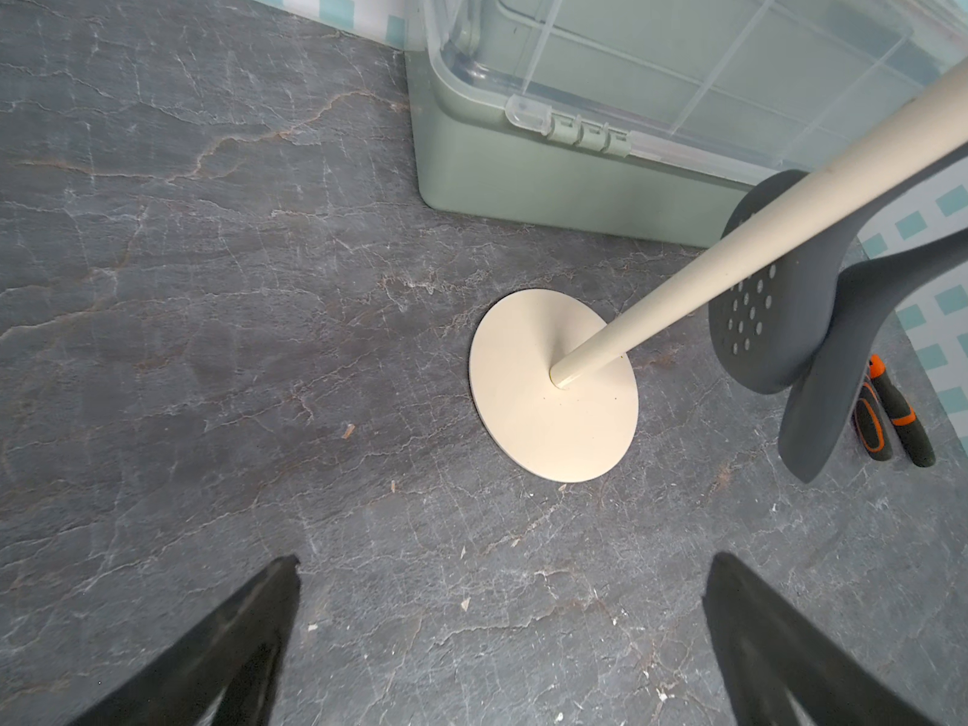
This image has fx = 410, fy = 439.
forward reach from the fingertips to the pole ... 2.5 in
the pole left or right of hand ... right
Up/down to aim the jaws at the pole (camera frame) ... up
